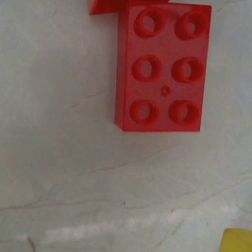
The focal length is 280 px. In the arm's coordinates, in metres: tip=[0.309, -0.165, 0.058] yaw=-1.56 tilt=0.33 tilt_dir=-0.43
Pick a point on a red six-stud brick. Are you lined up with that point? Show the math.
Red six-stud brick: at (163, 68)
Going straight down, the gripper lands at: (89, 201)
Gap right in the image: about 0.026 m
Gap up in the image: about 0.059 m
Image right, in the arm's axes = (cos(yaw), sin(yaw)) = (cos(-1.56), sin(-1.56)) = (0.011, -1.000)
Image up, in the arm's axes = (-sin(yaw), cos(yaw)) = (1.000, 0.011)
Move = gap right * image right + gap up * image up = 0.026 * (0.011, -1.000) + 0.059 * (1.000, 0.011) = (0.059, -0.025) m
New position = tip + move = (0.309, -0.165) + (0.059, -0.025) = (0.368, -0.190) m
Distance to move = sqrt(0.059^2 + (-0.025)^2) = 0.064 m
Lined up (within 0.02 m)? 0.064 >= 0.02, so no
